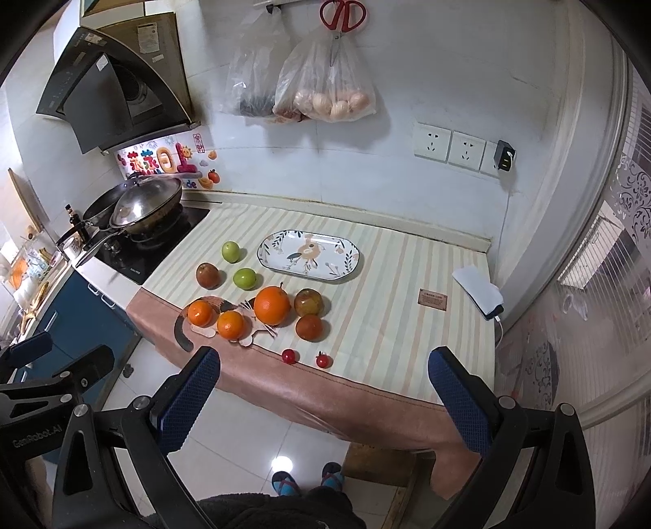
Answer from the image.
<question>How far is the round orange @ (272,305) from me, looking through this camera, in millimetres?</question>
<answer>The round orange @ (272,305) sits about 520 mm away.</answer>
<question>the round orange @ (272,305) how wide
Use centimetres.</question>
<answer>Something like 8.3 cm.</answer>
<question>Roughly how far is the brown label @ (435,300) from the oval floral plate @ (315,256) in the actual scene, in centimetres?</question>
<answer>Straight line: 33.7 cm.</answer>
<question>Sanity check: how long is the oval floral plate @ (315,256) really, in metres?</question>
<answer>Somewhere around 0.280 m.</answer>
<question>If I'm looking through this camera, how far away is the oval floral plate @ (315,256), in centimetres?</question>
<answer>Close to 68.9 cm.</answer>
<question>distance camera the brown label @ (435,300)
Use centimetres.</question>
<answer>Looks like 57.9 cm.</answer>
